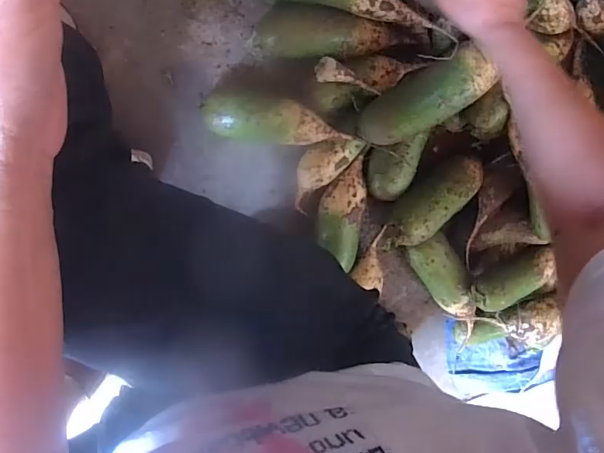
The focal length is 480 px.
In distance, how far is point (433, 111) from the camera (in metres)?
0.517

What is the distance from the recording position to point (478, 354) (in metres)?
0.814

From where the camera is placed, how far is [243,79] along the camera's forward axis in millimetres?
602

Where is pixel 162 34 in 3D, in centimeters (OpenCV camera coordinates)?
(-18.0, -24.9, 56.7)

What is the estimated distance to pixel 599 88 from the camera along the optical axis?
22.16 inches

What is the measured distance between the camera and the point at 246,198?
654 mm

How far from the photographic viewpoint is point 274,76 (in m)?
0.590

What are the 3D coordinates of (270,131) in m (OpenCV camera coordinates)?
(-0.039, -0.116, 0.578)

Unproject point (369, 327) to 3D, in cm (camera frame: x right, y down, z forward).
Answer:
(5.7, 8.5, 39.5)

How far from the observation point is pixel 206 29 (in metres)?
0.576

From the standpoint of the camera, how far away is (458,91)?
1.644 feet

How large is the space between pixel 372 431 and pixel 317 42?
0.465 meters

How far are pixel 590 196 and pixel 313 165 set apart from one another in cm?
37.7

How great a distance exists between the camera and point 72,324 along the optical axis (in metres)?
0.284
